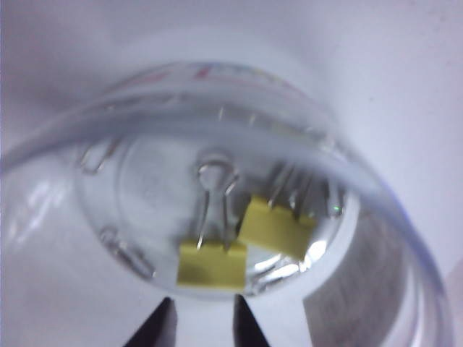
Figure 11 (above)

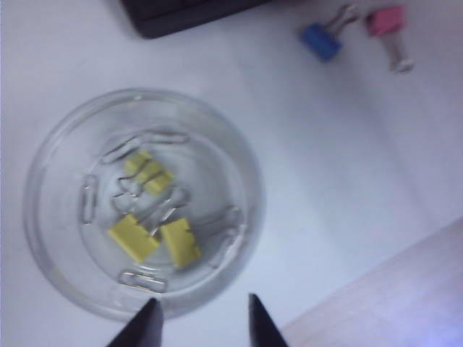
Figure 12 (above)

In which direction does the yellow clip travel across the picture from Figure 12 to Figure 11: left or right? Right
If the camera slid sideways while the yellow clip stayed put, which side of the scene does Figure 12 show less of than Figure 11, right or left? Left
